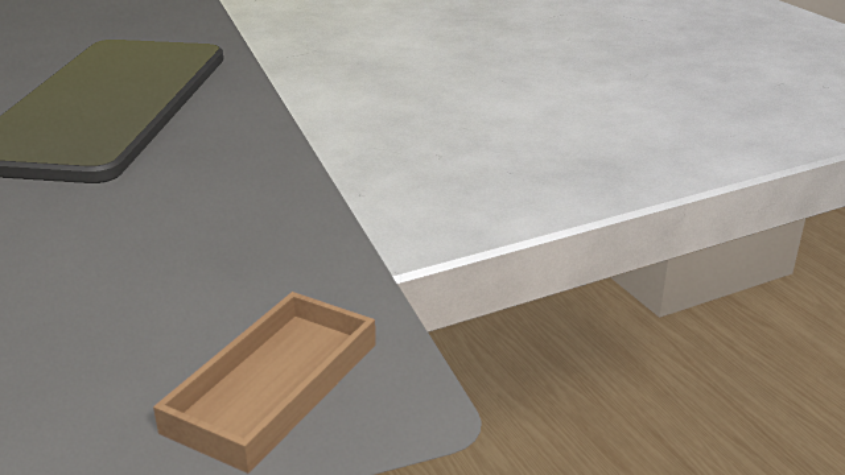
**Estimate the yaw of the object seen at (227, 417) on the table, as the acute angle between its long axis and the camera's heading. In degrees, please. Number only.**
29

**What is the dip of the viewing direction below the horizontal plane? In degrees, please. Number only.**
31

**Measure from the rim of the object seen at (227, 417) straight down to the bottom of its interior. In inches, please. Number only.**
0.3

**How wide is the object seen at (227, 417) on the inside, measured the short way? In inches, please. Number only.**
1.1

